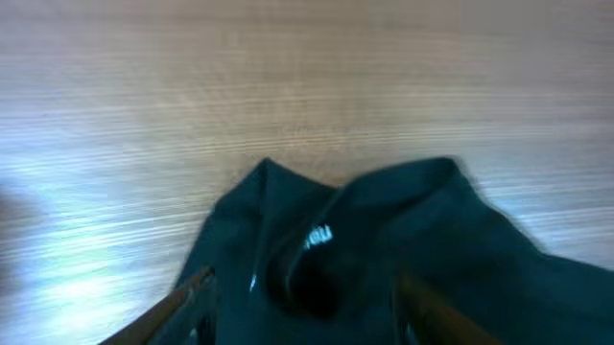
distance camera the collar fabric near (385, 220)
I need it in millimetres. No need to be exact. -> Roughly 179 millimeters.
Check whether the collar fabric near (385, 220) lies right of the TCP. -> Yes.
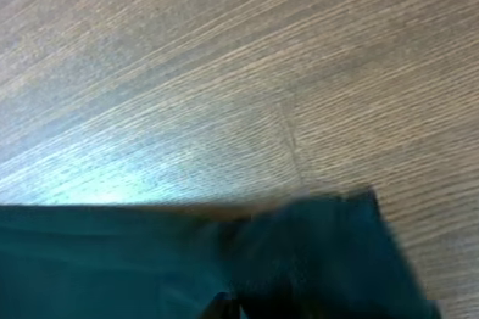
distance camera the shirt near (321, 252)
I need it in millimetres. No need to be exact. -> Roughly 219 millimeters.
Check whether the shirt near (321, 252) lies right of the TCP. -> Yes.
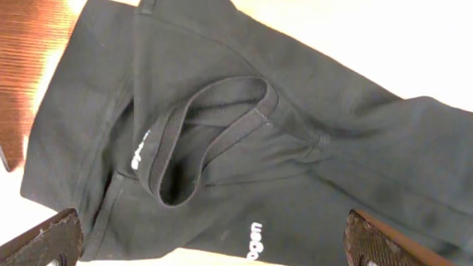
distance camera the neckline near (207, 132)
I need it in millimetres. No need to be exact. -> Roughly 254 millimeters.
